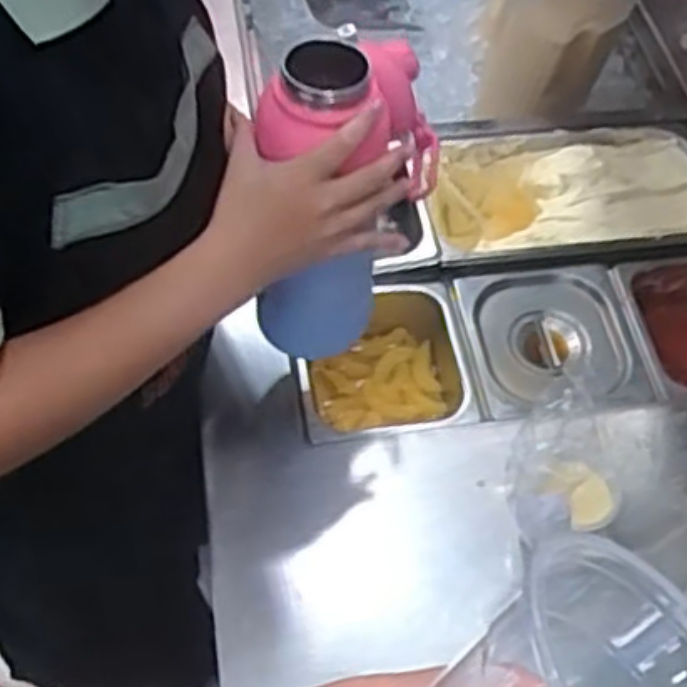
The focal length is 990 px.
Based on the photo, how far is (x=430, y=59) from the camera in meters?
1.25

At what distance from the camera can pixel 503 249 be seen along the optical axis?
3.206 ft

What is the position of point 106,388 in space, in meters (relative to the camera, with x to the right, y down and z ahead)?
(-0.144, 0.028, 0.612)

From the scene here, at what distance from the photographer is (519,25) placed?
106.9cm

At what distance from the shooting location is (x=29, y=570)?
907mm

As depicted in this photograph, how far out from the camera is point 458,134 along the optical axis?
1057 millimetres

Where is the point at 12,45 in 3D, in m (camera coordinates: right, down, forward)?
(-0.166, -0.150, 0.513)

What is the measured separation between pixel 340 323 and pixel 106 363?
212 millimetres

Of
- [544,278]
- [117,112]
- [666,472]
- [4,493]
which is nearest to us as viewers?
[117,112]

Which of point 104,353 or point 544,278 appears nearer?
point 104,353

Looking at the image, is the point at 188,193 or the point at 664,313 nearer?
the point at 188,193

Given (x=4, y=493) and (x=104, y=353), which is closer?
(x=104, y=353)

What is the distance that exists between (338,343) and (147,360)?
0.20 metres

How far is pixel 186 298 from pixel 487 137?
0.53 metres

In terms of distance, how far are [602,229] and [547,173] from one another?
9.3cm

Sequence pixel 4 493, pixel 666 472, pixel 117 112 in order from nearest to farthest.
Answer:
pixel 117 112 → pixel 666 472 → pixel 4 493

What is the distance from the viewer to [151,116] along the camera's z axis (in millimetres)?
636

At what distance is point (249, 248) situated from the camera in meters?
0.64

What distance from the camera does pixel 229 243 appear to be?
634 millimetres

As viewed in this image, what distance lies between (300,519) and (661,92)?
0.68m

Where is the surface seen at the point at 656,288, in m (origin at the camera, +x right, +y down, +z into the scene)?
(0.316, -0.056, 0.993)

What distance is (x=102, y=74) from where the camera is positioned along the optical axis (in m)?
0.57

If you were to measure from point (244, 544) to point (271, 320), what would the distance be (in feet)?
0.60
